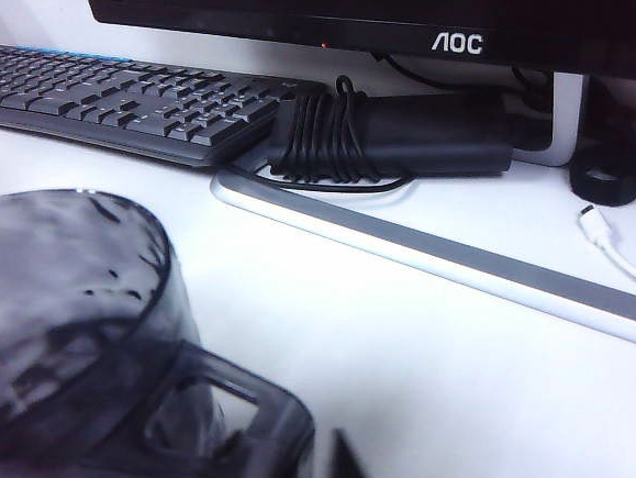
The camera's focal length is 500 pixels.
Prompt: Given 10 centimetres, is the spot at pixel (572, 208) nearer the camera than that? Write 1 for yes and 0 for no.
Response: 0

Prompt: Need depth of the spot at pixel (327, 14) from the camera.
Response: 25.8 centimetres

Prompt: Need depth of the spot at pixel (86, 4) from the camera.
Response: 50.7 centimetres

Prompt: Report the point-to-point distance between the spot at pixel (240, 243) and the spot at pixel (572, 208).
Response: 18.4 centimetres

